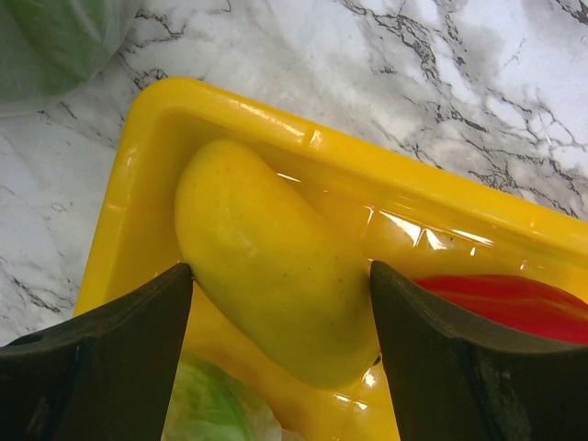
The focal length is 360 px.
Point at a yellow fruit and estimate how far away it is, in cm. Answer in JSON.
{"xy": [268, 259], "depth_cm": 12.8}
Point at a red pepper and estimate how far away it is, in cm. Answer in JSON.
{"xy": [531, 307], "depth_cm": 13.7}
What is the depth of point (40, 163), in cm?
18.7
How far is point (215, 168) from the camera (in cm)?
13.1
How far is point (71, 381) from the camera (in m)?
0.068
